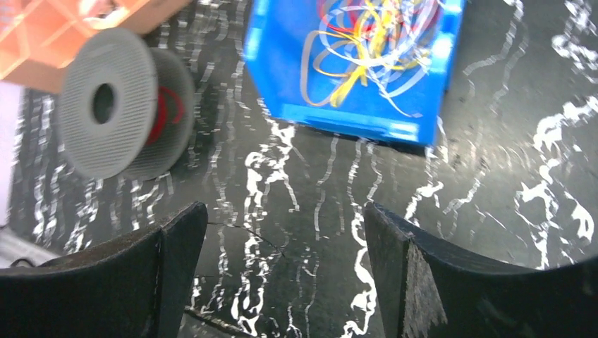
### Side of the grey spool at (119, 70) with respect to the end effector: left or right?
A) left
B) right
A

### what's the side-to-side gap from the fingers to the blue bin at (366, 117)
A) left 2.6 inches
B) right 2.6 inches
B

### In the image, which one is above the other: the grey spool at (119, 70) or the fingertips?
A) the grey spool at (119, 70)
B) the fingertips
A

